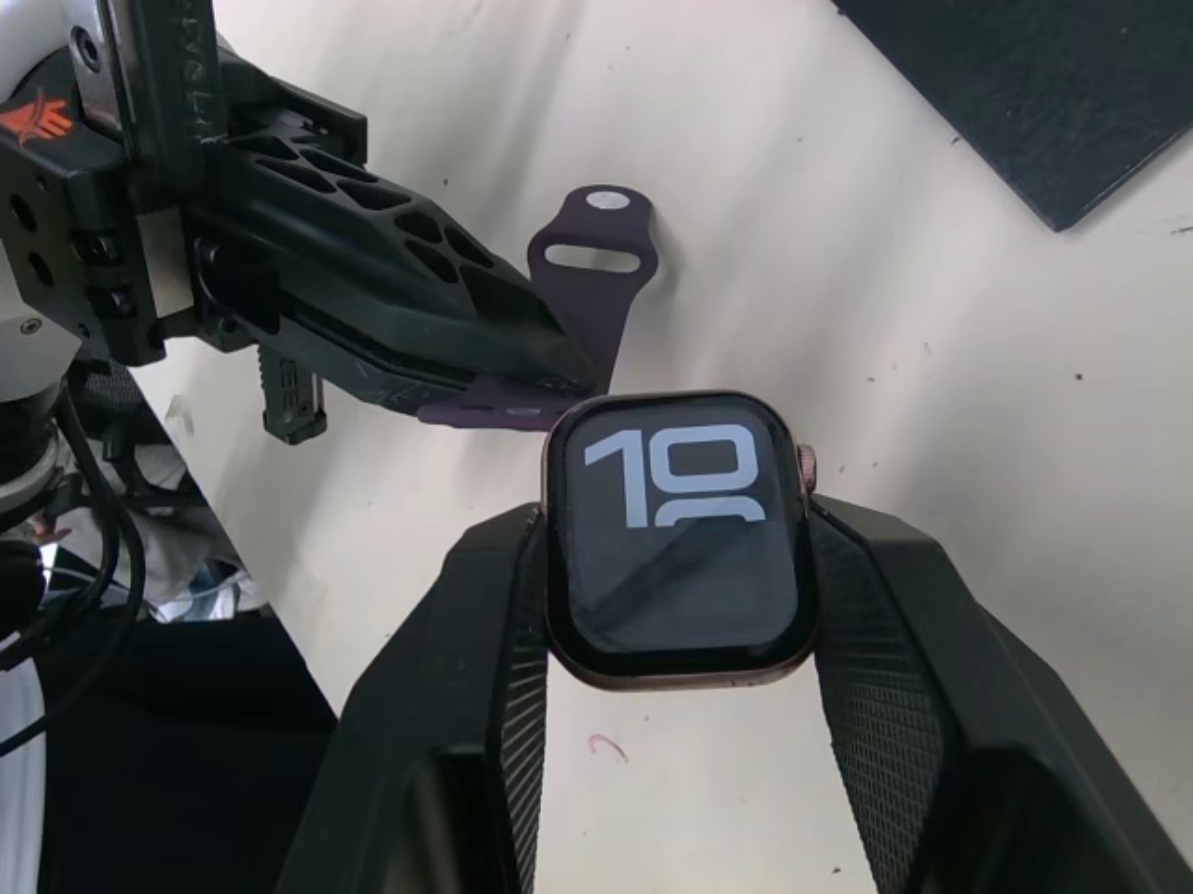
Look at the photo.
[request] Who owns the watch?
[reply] Can't tell from the photo.
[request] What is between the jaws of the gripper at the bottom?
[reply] A smartwatch.
[request] Measure the width of the watch located at 681,542 from the image. Give it in millimeters. Answer in a sentence.
[reply] To grasp the watch located at 681,542, the gripper must open about 32 millimetres.
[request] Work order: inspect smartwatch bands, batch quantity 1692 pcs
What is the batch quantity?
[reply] 1692 pcs
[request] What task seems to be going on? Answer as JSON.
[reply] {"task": "robot grippers handling a smartwatch and its strap"}
